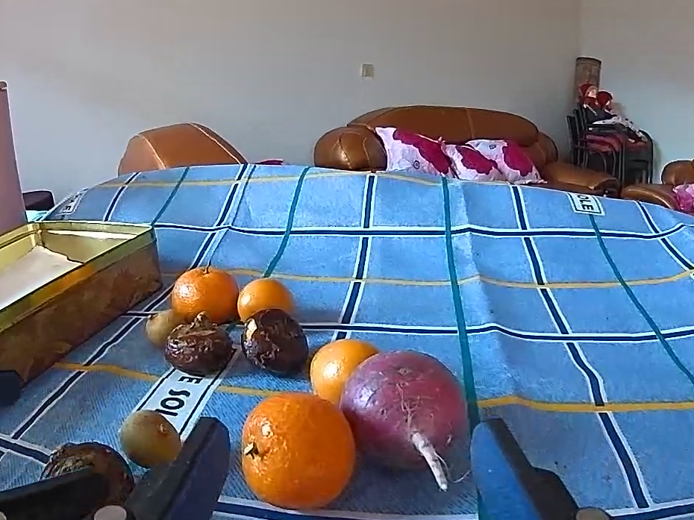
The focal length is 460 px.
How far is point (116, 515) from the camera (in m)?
0.070
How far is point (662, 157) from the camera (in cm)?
318.9
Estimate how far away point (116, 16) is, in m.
1.892
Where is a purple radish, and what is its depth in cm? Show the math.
Pixel: (402, 403)
Edges: (384, 465), (429, 356)
Span in the image = sqrt((429 - 384)^2 + (465 - 356)^2) = 118 px
Real span: about 4.7 cm
Distance = focal length * real span / span in the image = 460 * 4.7 / 118 = 18.3 cm
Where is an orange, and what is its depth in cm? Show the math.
Pixel: (298, 444)
Edges: (242, 450), (355, 450)
Span in the image = 355 - 242 = 113 px
Real span: about 4.1 cm
Distance = focal length * real span / span in the image = 460 * 4.1 / 113 = 16.7 cm
